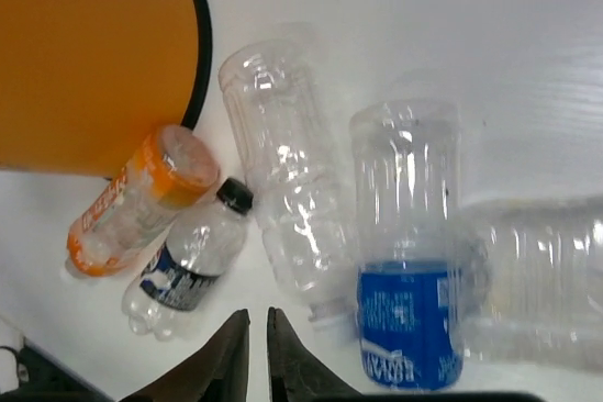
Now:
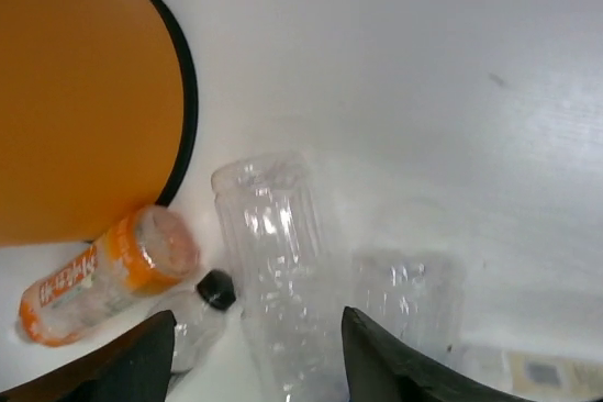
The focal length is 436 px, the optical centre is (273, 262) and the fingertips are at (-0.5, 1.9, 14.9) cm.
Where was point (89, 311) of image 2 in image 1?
[124, 230]
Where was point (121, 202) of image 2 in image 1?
[146, 123]
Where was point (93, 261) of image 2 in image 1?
[124, 179]
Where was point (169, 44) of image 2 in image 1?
out of view
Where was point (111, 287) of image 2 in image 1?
[140, 200]
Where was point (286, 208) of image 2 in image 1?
[292, 104]
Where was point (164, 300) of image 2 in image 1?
[190, 214]
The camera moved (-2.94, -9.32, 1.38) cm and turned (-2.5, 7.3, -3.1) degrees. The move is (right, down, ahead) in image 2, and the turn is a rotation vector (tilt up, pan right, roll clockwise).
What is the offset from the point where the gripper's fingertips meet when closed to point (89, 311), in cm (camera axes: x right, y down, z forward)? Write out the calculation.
In image 1: (124, 230)
Lens distortion: small
With the camera's turn undone = (124, 230) rotated by (2.5, -7.3, 3.1) degrees = (61, 198)
Parallax in y = 198 - 311 = -113 px
Pixels from centre = 198 - 262 = -64 px
Depth = (focal length × move down - pixels from centre × move ahead) / parallax = (436 × (-9.32) - (-64) × 1.38) / (-113) = (-4063.52 - (-88.32)) / (-113) = -3975.2 / (-113) = 35.2 cm
Right of the camera = (x - centre x) × depth / focal length = (89 - 273) × 35.2 / 436 = -14.9 cm
Down from the camera = (y - centre y) × depth / focal length = (311 - 262) × 35.2 / 436 = 4.0 cm
Offset = (right, down, depth) - fingertips = (-14.9, 4.0, 35.2) - (-0.5, 1.9, 14.9) = (-14.4, 2.1, 20.3) cm
Would closing now pinch that exact spot? no
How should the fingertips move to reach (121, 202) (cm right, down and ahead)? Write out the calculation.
In image 1: (146, 123)
Lens distortion: small
With the camera's turn undone = (146, 123) rotated by (2.5, -7.3, 3.1) degrees = (89, 86)
Parallax in y = 86 - 202 = -116 px
Pixels from centre = 86 - 262 = -176 px
Depth = (focal length × move down - pixels from centre × move ahead) / parallax = (436 × (-9.32) - (-176) × 1.38) / (-116) = (-4063.52 - (-242.88)) / (-116) = -3820.64 / (-116) = 32.9 cm
Right of the camera = (x - centre x) × depth / focal length = (121 - 273) × 32.9 / 436 = -11.5 cm
Down from the camera = (y - centre y) × depth / focal length = (202 - 262) × 32.9 / 436 = -4.5 cm
Offset = (right, down, depth) - fingertips = (-11.5, -4.5, 32.9) - (-0.5, 1.9, 14.9) = (-11.0, -6.4, 18.0) cm
Would closing now pinch that exact spot? no
